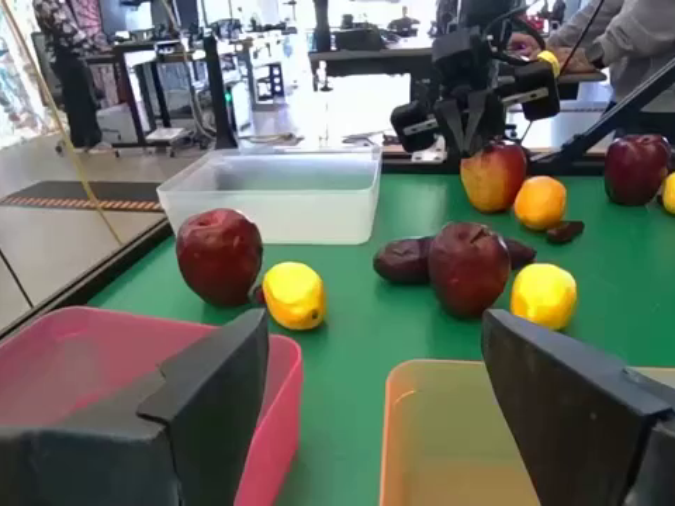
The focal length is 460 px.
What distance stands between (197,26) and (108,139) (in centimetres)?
128.2

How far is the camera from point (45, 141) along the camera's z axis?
15.444ft

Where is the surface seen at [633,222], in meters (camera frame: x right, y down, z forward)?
(0.330, -0.034, 0.503)

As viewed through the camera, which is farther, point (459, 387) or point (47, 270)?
point (47, 270)

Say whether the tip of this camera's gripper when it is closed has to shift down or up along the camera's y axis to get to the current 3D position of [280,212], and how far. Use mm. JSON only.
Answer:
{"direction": "up", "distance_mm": 65}

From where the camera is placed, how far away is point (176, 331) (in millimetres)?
296

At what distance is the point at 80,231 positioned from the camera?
292.7 cm

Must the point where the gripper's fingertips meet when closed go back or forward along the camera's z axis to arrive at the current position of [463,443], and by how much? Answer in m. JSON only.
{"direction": "forward", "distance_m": 0.152}

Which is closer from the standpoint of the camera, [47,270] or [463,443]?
[463,443]

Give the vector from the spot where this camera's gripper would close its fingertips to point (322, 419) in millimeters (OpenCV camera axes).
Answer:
(-20, 88, 184)

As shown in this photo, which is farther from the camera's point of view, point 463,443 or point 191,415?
point 463,443

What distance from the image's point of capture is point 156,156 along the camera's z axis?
13.413 ft

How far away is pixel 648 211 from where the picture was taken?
52.5 centimetres

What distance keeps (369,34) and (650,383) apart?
5.141 ft

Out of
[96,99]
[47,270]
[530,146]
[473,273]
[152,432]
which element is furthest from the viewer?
[96,99]

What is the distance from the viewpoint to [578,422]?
0.07 m

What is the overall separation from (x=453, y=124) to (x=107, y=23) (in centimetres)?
424.2

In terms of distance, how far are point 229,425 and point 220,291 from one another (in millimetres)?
332

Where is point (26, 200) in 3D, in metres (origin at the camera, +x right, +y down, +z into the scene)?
(-2.392, -0.404, 3.473)

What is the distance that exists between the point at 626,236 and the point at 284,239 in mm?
369

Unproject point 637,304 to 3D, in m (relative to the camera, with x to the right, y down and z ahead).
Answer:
(0.249, 0.043, 0.373)

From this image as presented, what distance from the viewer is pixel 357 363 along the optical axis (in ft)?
1.11

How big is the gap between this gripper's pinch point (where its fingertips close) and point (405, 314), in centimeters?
28.4

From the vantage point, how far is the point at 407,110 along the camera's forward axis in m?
0.56

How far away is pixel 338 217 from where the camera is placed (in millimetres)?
501

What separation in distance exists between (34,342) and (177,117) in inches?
161.19

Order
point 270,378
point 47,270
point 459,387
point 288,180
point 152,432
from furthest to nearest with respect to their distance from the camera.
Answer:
point 47,270 > point 288,180 > point 270,378 > point 459,387 > point 152,432
